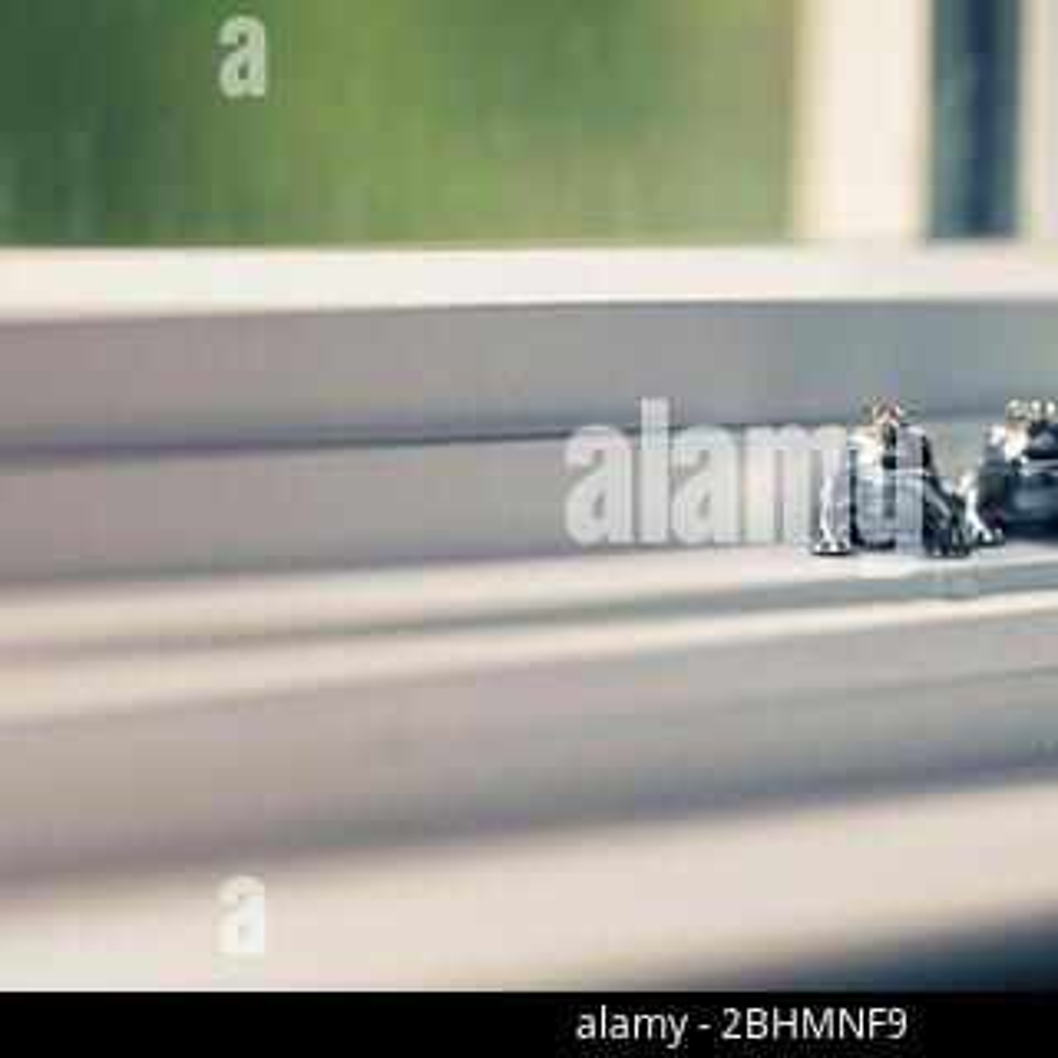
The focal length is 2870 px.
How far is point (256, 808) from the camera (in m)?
0.52
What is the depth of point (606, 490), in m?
0.58
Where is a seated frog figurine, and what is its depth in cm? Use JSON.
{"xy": [891, 494], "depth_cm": 57.9}
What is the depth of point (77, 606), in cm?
52.7
